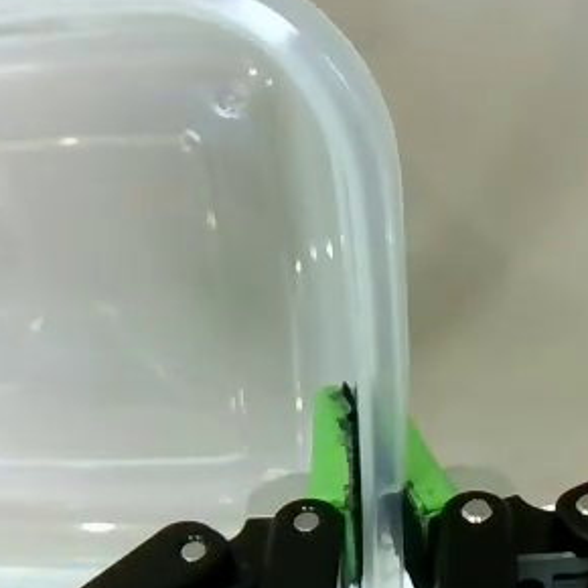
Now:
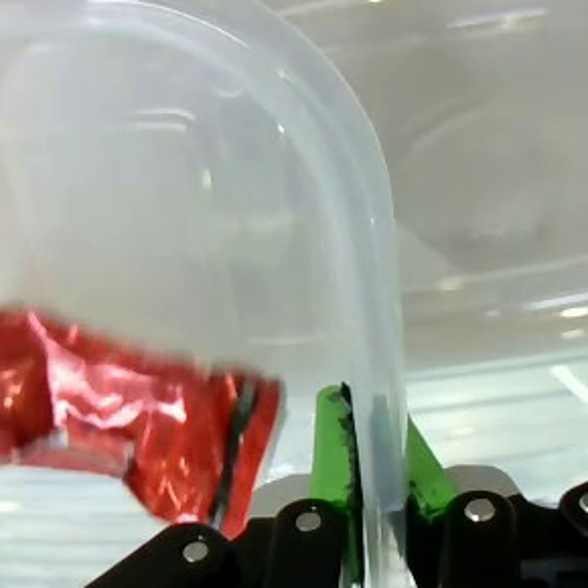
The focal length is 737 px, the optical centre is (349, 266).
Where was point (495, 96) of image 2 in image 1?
out of view
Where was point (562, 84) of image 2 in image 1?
out of view
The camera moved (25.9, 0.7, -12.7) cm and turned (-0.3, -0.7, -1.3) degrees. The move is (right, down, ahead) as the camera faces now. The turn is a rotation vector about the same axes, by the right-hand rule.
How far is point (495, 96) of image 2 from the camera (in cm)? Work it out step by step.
In image 1: out of view, so can't triangulate
Depth by eye: about 30.3 cm
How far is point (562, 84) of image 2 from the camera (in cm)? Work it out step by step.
In image 1: out of view, so can't triangulate
Depth by eye: about 29.9 cm
